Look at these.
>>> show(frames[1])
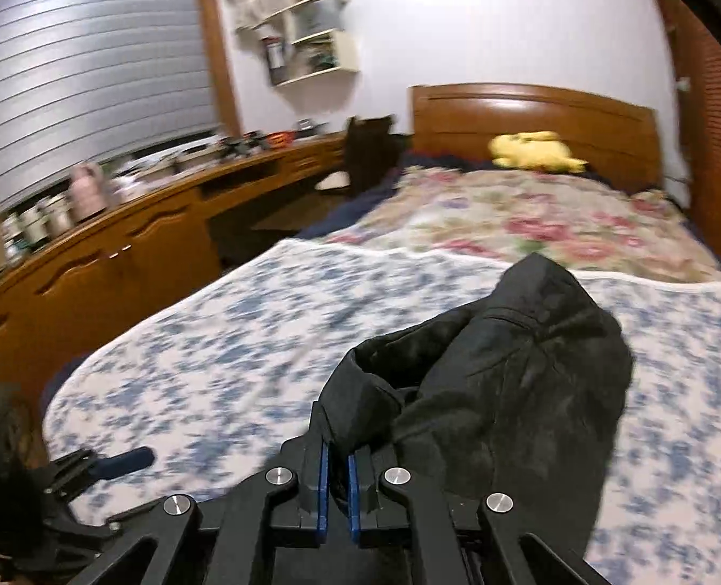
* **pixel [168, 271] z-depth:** 1.10 meters.
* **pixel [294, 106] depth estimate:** 1.98 meters.
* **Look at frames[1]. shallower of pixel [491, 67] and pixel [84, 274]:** Pixel [84, 274].
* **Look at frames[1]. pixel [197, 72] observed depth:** 1.47 meters.
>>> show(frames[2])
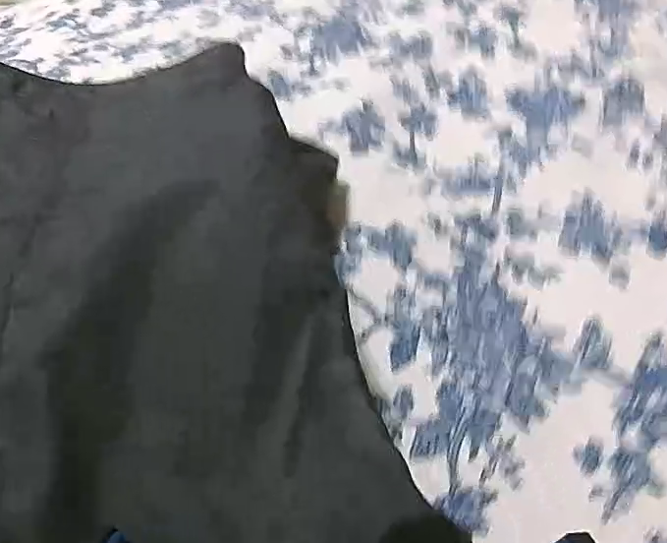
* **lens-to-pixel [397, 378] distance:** 0.19 meters.
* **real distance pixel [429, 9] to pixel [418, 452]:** 0.41 meters.
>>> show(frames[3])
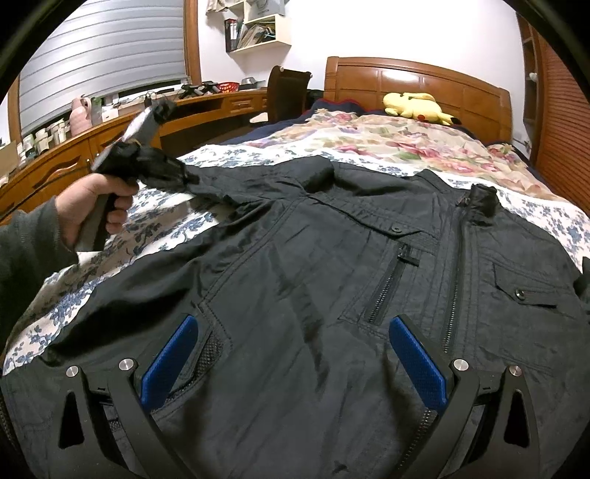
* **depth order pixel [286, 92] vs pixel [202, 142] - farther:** Pixel [202, 142].
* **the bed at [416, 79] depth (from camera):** 1.09 meters.
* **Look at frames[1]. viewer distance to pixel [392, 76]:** 1.67 meters.
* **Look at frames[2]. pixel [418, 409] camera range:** 0.18 meters.
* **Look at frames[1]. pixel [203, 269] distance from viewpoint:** 1.26 meters.
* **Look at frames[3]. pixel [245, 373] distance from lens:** 0.14 meters.
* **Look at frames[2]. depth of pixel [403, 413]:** 0.18 meters.
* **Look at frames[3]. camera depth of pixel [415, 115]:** 1.10 meters.
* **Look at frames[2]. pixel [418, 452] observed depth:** 0.17 meters.
